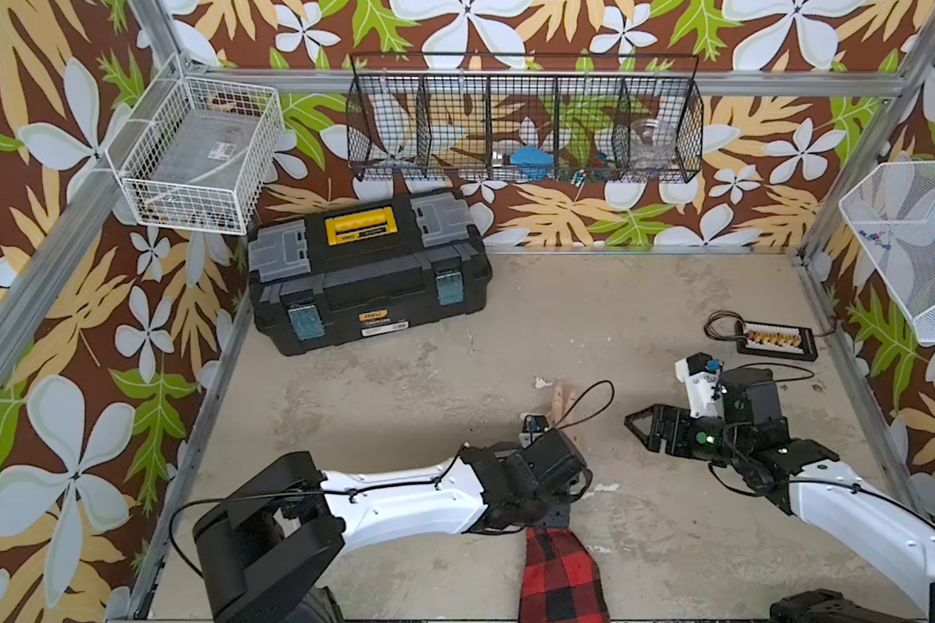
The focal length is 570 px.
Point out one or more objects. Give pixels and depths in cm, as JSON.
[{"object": "blue object in basket", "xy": [535, 164], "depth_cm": 95.4}, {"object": "black wire basket back", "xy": [463, 115], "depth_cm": 99.9}, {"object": "black charging board yellow connectors", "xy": [762, 338], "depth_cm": 106.6}, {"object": "black plastic toolbox", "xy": [368, 270], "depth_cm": 97.0}, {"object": "red black wire loop", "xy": [739, 334], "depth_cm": 108.2}]
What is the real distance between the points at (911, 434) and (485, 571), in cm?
74.3
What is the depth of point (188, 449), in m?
0.996
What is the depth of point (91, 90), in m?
0.756
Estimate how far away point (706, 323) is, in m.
1.103
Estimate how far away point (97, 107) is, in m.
0.765
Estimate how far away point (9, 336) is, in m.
0.590
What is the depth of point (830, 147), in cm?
107.9
